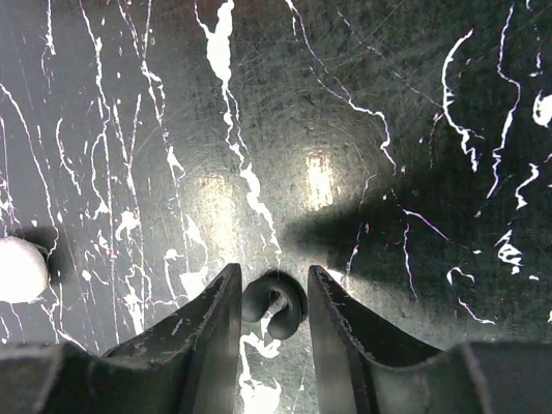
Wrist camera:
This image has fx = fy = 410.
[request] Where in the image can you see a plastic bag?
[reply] I can't answer that: there isn't a plastic bag in the photo.
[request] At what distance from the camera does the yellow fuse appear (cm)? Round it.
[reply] I can't find the yellow fuse in this picture.
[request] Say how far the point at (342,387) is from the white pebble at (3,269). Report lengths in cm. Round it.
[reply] 24 centimetres
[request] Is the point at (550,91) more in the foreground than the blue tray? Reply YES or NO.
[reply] I can't spot any blue tray.
